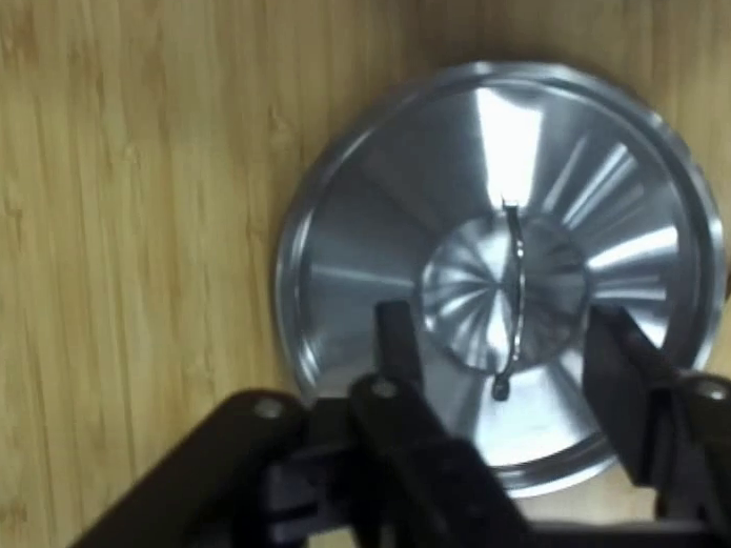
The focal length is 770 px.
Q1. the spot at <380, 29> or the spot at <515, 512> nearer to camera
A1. The spot at <515, 512>

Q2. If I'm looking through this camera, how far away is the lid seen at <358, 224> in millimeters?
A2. 205 mm

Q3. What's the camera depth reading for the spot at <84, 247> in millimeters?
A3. 208 mm

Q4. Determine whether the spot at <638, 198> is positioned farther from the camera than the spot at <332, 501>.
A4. Yes

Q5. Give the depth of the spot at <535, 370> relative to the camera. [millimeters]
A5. 217 mm

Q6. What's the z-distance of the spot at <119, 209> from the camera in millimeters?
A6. 206 mm

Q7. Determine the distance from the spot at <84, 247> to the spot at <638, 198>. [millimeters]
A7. 150 mm

